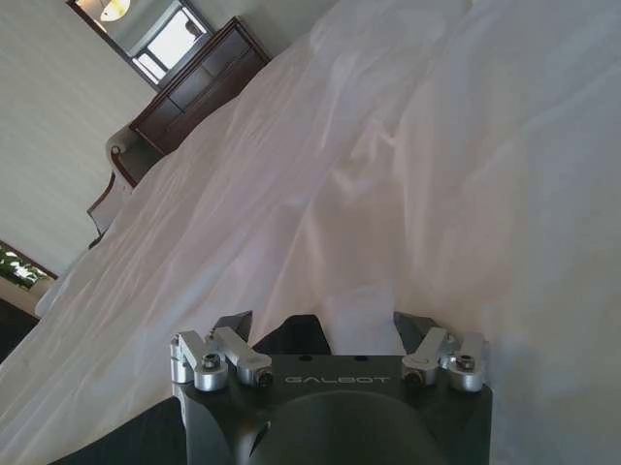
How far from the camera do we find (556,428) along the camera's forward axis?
0.122m

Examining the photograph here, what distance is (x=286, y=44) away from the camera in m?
3.141

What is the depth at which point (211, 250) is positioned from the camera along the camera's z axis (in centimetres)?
42.3

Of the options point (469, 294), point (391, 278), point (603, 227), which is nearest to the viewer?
point (603, 227)

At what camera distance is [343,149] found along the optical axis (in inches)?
14.81

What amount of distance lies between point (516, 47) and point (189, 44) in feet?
11.046

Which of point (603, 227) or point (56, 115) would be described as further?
point (56, 115)

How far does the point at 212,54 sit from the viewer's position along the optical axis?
2715 millimetres

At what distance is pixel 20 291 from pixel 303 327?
18.529 ft

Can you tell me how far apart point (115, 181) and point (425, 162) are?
3.823 m

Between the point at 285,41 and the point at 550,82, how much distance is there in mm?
3313

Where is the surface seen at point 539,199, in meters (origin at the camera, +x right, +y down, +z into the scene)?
(0.108, -0.017, 0.174)

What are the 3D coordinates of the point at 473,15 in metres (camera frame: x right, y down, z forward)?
(0.144, -0.190, 0.324)

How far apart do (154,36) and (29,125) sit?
1.409 m

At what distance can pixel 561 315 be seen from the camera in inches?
5.50

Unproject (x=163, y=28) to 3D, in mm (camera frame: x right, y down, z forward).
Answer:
(-1140, -1665, 3009)

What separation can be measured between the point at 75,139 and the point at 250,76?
182.2cm

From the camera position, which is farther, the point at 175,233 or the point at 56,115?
the point at 56,115

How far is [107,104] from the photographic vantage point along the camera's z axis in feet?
10.767

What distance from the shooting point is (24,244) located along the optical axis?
154.47 inches

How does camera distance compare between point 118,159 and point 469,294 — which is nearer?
point 469,294

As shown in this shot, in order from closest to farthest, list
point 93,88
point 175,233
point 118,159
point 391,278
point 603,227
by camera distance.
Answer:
1. point 603,227
2. point 391,278
3. point 175,233
4. point 118,159
5. point 93,88

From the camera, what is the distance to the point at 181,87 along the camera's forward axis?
9.242 feet
